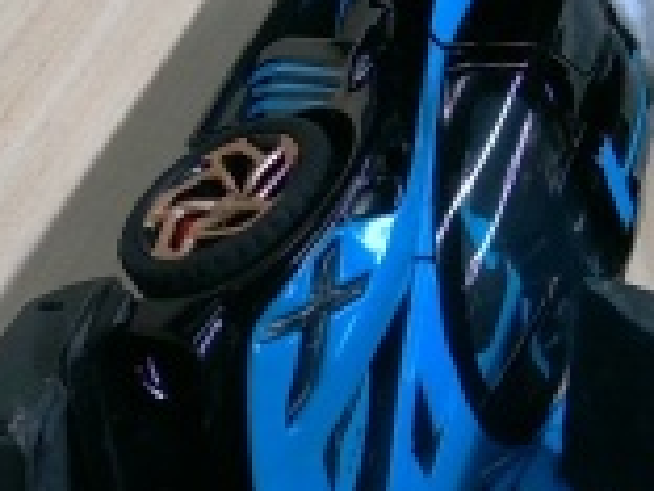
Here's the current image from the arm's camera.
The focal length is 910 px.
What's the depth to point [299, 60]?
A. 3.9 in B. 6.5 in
A
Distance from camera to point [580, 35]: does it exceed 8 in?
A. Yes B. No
B
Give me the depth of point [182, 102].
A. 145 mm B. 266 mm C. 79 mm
A
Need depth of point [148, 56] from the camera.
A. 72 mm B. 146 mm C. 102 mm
B
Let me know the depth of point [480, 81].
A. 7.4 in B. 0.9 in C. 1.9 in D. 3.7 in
D
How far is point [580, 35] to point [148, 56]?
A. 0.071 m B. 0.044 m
A
